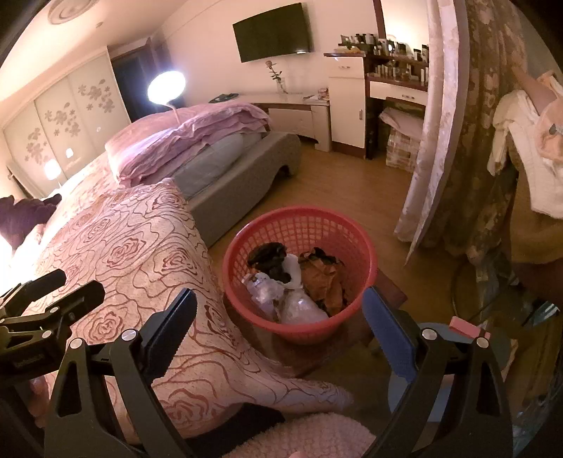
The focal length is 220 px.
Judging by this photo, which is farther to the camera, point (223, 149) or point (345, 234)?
point (223, 149)

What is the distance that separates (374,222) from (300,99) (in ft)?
4.106

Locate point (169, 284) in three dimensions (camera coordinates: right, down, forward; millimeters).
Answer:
(-126, 60, 221)

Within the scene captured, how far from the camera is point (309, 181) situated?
135.5cm

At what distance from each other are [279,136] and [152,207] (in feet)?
3.432

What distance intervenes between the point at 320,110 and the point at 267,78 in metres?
1.009

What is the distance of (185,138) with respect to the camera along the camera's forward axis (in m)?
0.881

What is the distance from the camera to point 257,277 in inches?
12.50

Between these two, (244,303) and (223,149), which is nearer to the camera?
(244,303)

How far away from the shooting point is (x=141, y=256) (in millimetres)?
261

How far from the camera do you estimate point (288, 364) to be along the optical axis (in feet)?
1.123

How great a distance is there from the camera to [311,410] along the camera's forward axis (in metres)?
0.213

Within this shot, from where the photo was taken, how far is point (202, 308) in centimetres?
20.7

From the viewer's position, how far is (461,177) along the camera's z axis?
52.3cm

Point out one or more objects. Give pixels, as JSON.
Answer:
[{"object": "fluffy pink fabric", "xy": [316, 437]}, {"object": "red mesh basket", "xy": [302, 229]}]

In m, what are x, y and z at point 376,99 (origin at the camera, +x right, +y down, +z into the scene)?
(0.674, -0.920, 1.193)

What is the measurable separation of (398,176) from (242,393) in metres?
1.490
